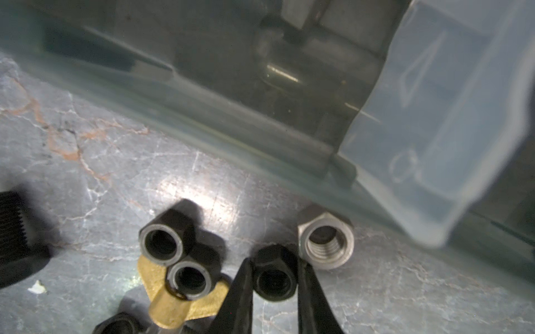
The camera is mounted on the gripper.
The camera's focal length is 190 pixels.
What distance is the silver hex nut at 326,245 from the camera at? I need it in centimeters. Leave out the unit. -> 9.0
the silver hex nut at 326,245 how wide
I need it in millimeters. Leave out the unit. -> 24
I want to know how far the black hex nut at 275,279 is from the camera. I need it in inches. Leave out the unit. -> 3.7
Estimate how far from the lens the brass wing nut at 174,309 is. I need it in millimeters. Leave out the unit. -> 88
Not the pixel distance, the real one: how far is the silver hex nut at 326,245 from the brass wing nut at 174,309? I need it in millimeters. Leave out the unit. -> 77
